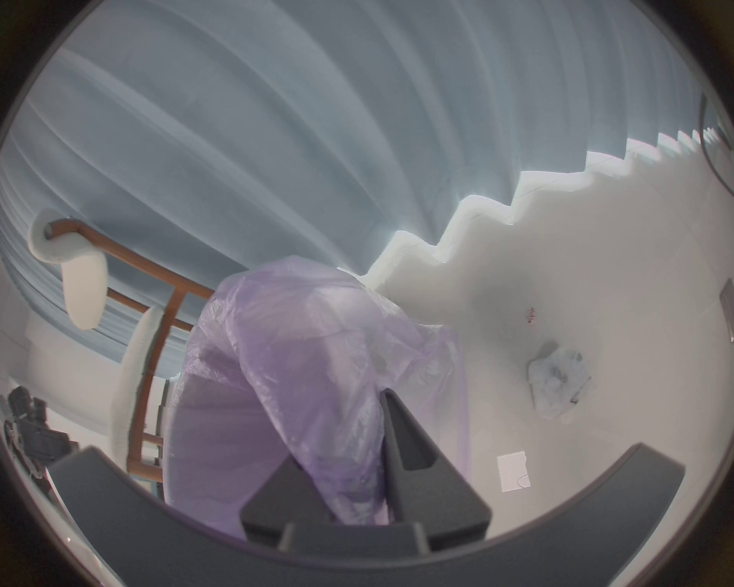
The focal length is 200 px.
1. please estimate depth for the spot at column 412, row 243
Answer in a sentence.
Looking through the camera, the spot at column 412, row 243 is about 53.6 centimeters away.
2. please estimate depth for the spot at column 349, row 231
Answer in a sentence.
Looking through the camera, the spot at column 349, row 231 is about 44.8 centimeters away.
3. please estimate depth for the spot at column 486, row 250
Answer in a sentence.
Looking through the camera, the spot at column 486, row 250 is about 39.7 centimeters away.
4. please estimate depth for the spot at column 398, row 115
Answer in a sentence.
Looking through the camera, the spot at column 398, row 115 is about 25.6 centimeters away.
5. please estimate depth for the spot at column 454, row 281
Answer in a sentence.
Looking through the camera, the spot at column 454, row 281 is about 41.4 centimeters away.
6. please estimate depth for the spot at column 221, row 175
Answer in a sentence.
Looking through the camera, the spot at column 221, row 175 is about 32.6 centimeters away.
